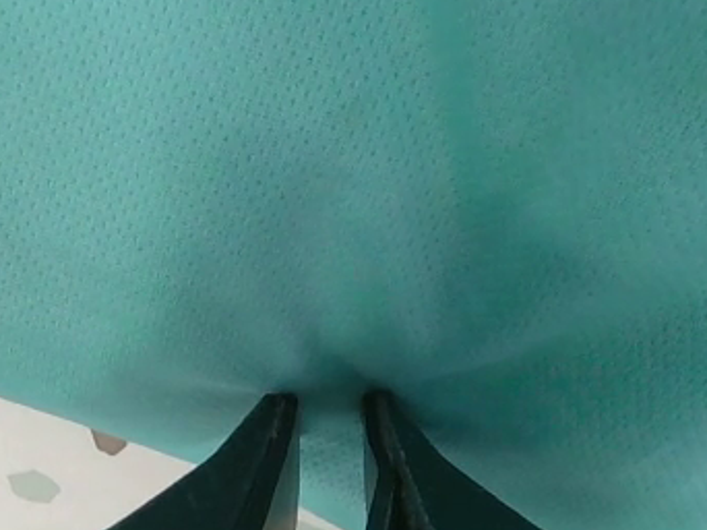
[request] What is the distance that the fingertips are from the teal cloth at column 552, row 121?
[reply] 67 mm.
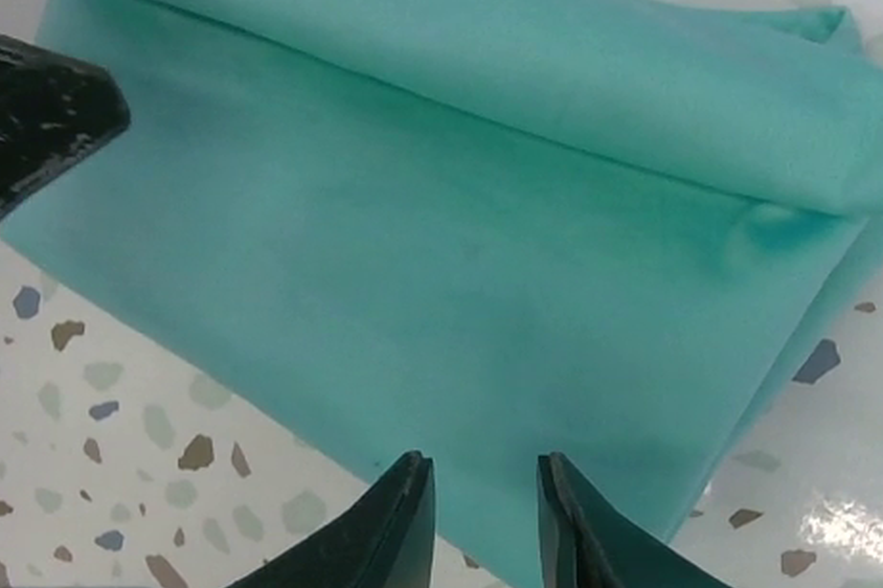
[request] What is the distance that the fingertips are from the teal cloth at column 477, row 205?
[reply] 80 mm.
